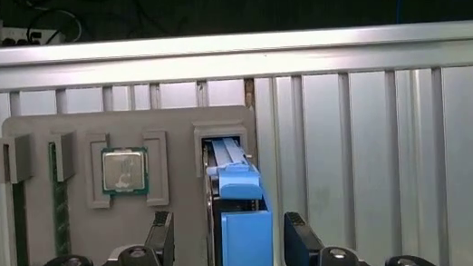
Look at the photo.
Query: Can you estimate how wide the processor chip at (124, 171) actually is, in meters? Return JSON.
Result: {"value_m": 0.036}
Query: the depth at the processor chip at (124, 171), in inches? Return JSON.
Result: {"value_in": 11.1}
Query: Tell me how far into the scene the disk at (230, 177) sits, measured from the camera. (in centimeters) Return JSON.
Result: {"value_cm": 14.4}
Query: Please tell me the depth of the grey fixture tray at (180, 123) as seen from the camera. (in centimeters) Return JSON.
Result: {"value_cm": 29.4}
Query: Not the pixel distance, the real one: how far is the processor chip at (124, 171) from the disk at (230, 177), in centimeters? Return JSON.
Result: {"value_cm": 15.9}
